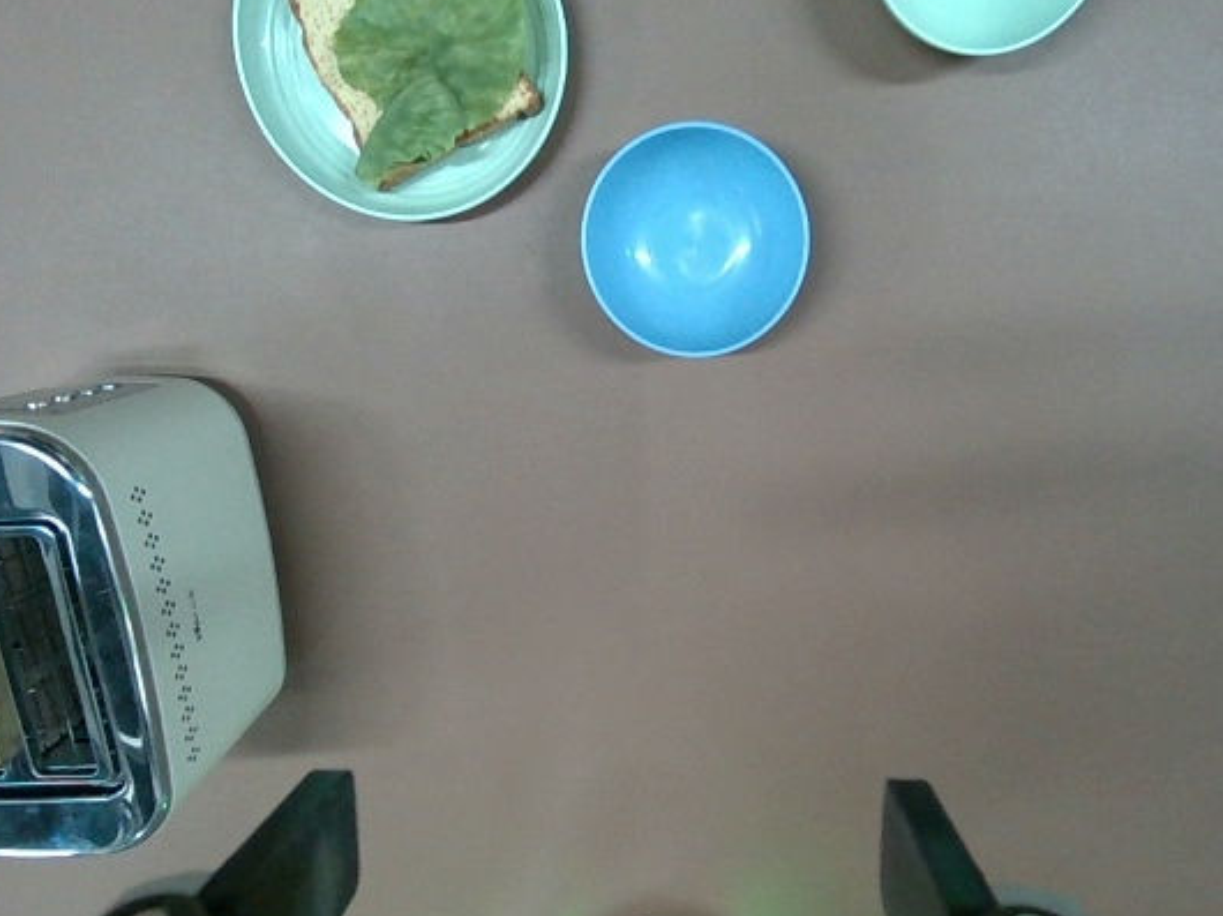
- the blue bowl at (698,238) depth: 57.6 centimetres.
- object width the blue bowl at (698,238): 13.5 centimetres.
